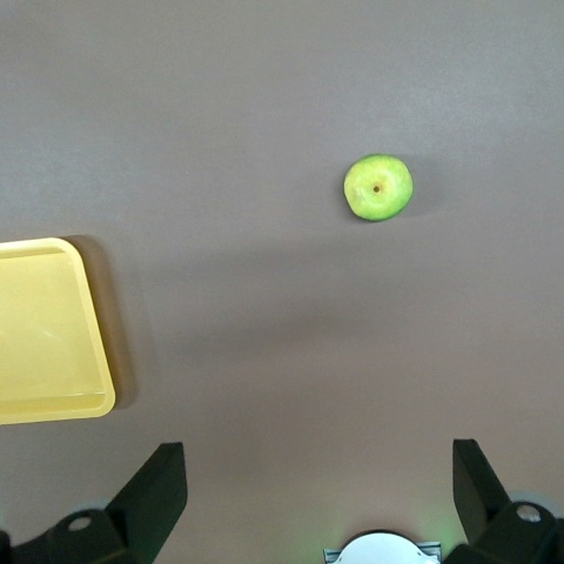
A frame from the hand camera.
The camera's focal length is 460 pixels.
In the plane normal to the approach direction, the tool must move to align with the apple located at (378,187) by 5cm to the right and 13cm up.
The depth of the apple located at (378,187) is 52cm.
